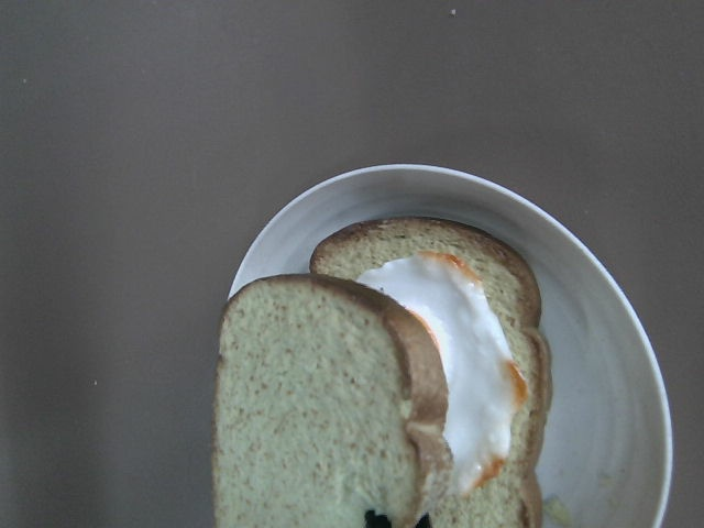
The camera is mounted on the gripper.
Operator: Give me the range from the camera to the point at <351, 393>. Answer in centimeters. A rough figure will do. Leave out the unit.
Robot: 16
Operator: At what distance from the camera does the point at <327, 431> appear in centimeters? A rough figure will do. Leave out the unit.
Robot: 16
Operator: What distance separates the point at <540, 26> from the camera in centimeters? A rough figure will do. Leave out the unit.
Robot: 20
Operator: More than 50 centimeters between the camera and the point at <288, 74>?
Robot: No
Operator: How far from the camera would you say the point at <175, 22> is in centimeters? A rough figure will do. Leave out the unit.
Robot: 30
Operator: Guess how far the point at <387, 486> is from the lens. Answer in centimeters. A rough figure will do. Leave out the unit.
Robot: 15
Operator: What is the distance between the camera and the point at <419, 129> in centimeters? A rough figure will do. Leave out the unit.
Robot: 23
